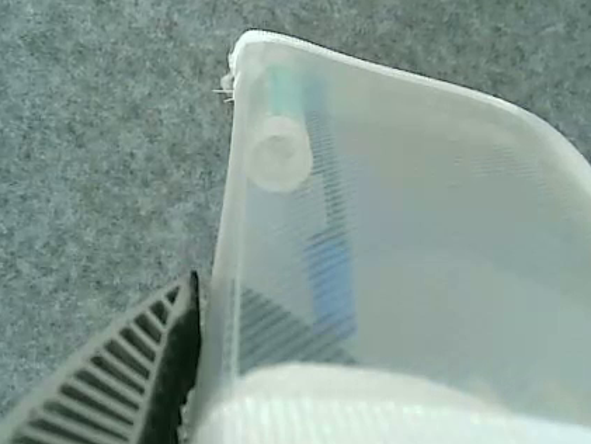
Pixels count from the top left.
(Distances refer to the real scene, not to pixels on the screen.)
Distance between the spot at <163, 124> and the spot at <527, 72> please Estimated: 18 centimetres.
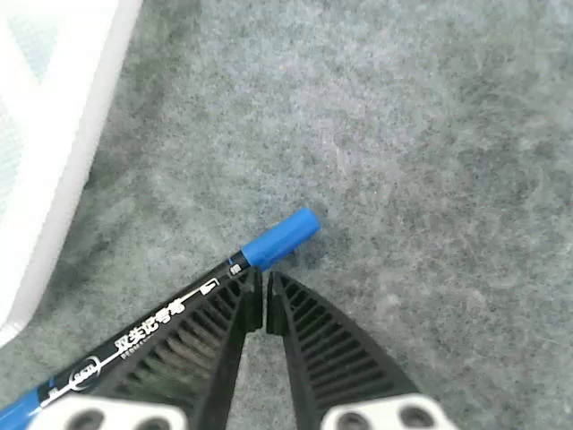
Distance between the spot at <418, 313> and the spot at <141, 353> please Estimated: 9 centimetres.
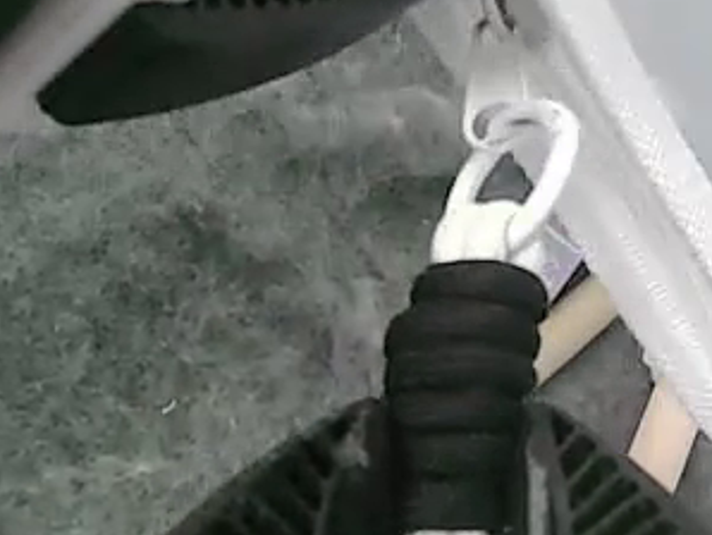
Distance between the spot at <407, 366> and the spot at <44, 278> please Estimated: 12 centimetres.
